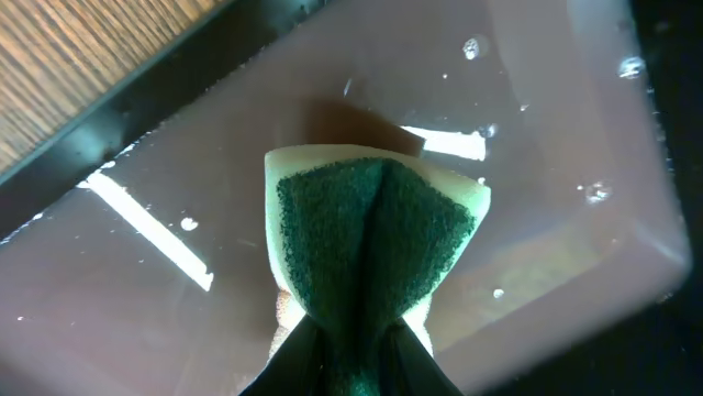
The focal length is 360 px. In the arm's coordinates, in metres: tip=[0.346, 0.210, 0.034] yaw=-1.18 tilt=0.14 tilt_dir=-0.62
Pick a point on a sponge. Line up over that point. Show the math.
Sponge: pixel (368, 238)
Where the gripper would land: (348, 325)
Offset right in the image ≈ 0.004 m
Offset up in the image ≈ 0.026 m
Image right, in the arm's axes = (cos(yaw), sin(yaw)) = (cos(-1.18), sin(-1.18)) = (0.381, -0.925)
Image up, in the arm's axes = (-sin(yaw), cos(yaw)) = (0.925, 0.381)
Move = offset right × image right + offset up × image up = 0.004 × (0.381, -0.925) + 0.026 × (0.925, 0.381) = (0.026, 0.006) m
Target = tip + move = (0.346, 0.210) + (0.026, 0.006) = (0.372, 0.216) m
Distance to move = √(0.026² + 0.006²) = 0.027 m
Lined up already (within 0.02 m)? 0.027 ≥ 0.02, so no
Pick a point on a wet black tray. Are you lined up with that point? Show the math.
Wet black tray: pixel (549, 143)
Where the gripper would land: (348, 325)
Offset right in the image ≈ 0.072 m
Offset up in the image ≈ 0.041 m
Image right, in the arm's axes = (cos(yaw), sin(yaw)) = (cos(-1.18), sin(-1.18)) = (0.381, -0.925)
Image up, in the arm's axes = (-sin(yaw), cos(yaw)) = (0.925, 0.381)
Move = offset right × image right + offset up × image up = 0.072 × (0.381, -0.925) + 0.041 × (0.925, 0.381) = (0.065, -0.051) m
Target = tip + move = (0.346, 0.210) + (0.065, -0.051) = (0.411, 0.159) m
Distance to move = √(0.065² + (-0.051)²) = 0.083 m
Lined up (within 0.02 m)? 0.083 ≥ 0.02, so no
